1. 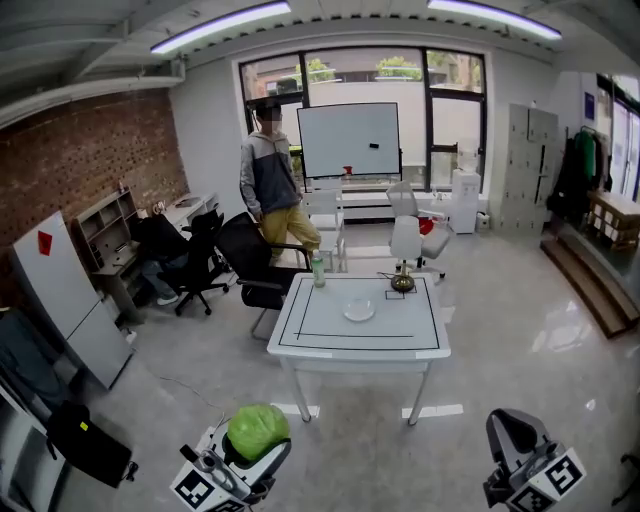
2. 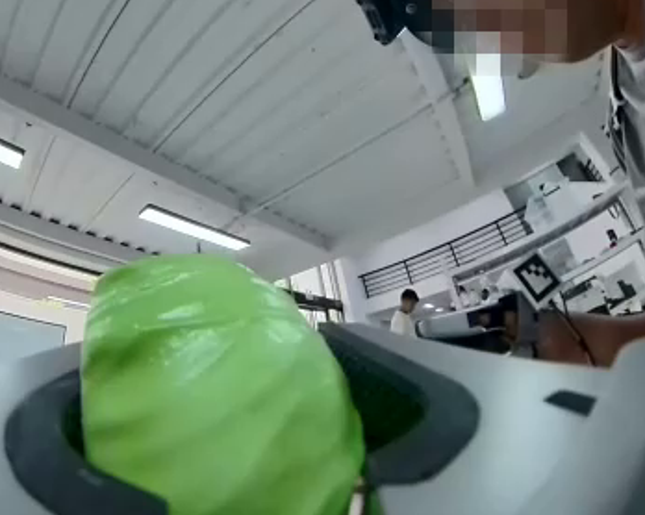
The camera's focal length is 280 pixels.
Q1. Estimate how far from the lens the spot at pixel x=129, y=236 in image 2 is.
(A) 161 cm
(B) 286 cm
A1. (B) 286 cm

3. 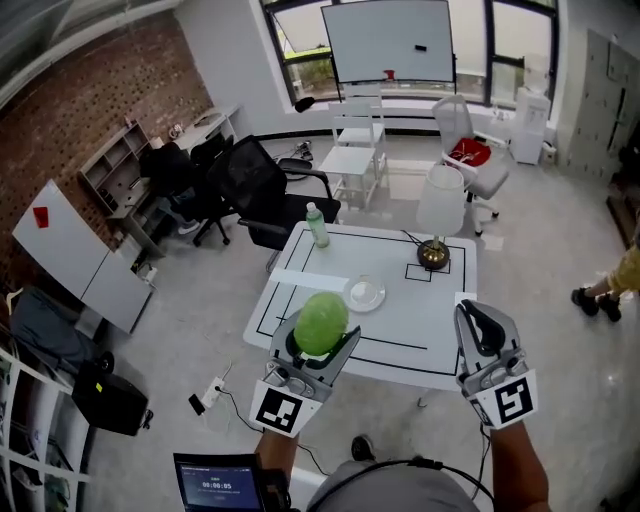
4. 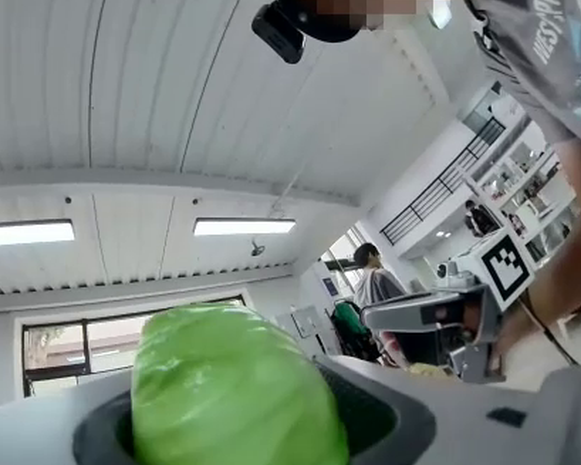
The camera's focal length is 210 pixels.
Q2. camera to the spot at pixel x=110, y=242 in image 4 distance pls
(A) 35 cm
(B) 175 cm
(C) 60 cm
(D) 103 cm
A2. (B) 175 cm

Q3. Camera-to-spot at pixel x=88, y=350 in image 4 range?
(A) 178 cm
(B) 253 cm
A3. (A) 178 cm

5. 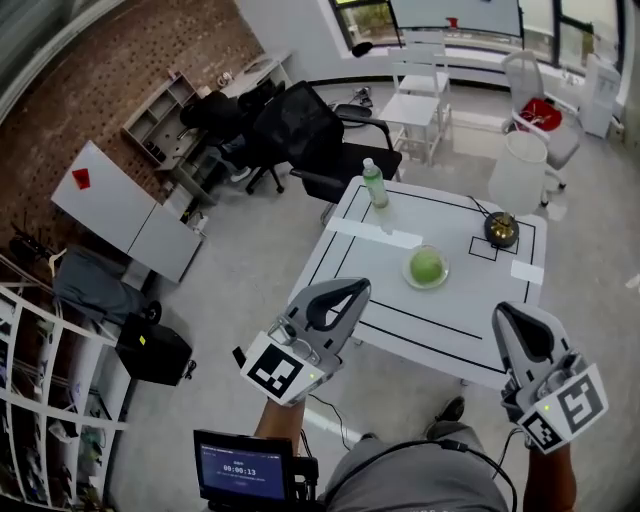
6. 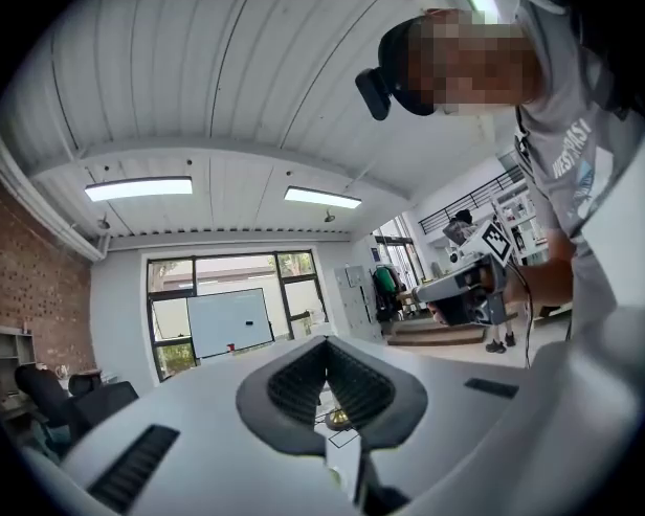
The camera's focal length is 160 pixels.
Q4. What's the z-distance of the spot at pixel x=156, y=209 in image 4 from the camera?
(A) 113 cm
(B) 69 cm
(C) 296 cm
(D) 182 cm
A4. (D) 182 cm

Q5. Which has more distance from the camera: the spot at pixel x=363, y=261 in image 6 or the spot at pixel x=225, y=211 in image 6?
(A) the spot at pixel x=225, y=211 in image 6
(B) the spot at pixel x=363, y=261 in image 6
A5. (B) the spot at pixel x=363, y=261 in image 6

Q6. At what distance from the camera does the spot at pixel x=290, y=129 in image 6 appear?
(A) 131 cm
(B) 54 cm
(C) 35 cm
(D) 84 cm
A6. (A) 131 cm

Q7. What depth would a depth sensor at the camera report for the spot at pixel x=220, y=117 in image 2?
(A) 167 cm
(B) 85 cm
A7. (A) 167 cm

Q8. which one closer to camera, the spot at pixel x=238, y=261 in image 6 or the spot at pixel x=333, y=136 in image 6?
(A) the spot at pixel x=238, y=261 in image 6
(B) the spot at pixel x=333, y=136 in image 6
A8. (B) the spot at pixel x=333, y=136 in image 6

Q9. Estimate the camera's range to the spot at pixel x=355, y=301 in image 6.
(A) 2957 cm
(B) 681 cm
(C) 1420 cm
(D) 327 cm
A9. (D) 327 cm

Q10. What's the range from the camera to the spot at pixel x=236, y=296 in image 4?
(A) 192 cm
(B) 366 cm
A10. (B) 366 cm

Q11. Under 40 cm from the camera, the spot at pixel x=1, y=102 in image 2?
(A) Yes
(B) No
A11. (B) No

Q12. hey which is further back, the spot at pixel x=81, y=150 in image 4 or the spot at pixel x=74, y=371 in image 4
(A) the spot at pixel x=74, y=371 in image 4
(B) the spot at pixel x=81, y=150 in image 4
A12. (A) the spot at pixel x=74, y=371 in image 4

